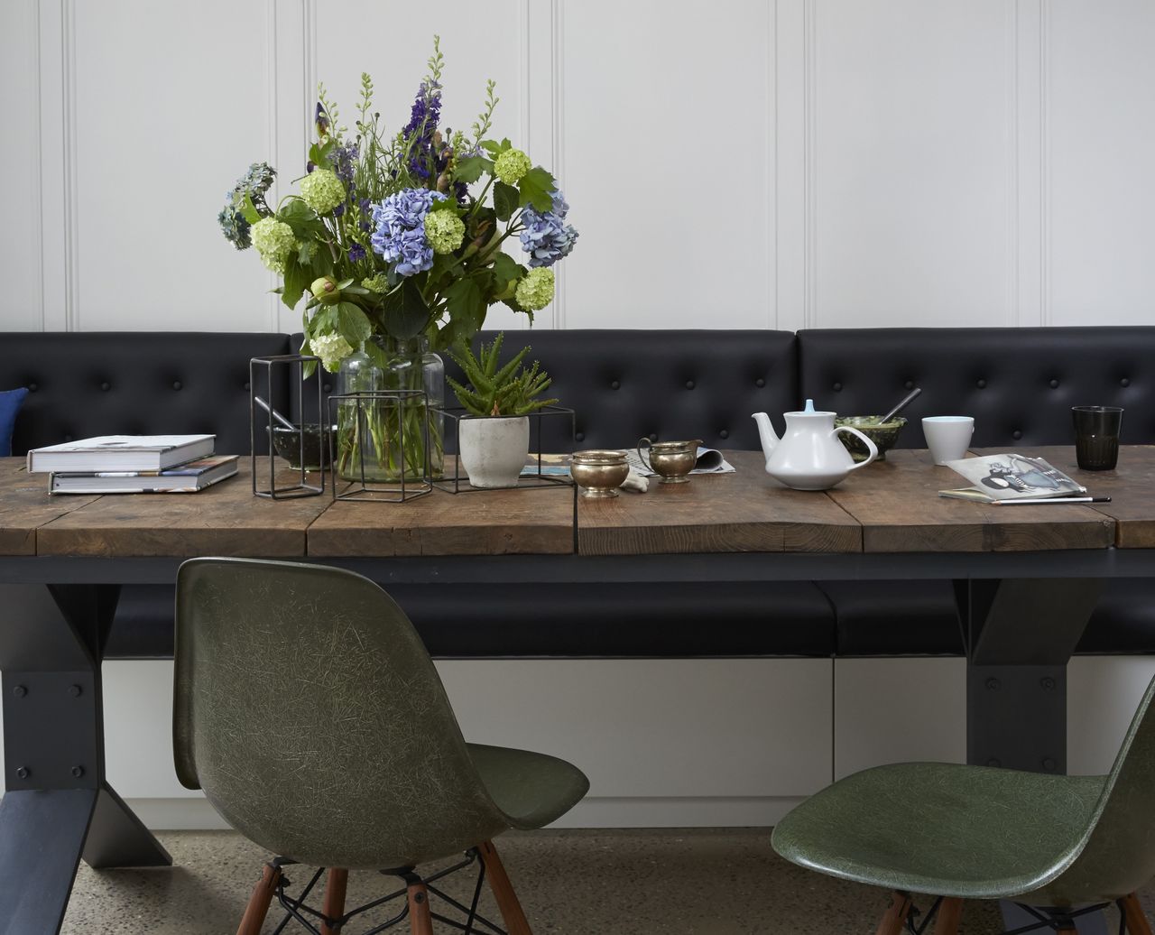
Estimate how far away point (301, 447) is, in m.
1.910
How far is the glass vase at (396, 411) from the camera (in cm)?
179.1
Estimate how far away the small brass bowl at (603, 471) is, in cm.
168.6
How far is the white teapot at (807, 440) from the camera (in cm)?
171.4
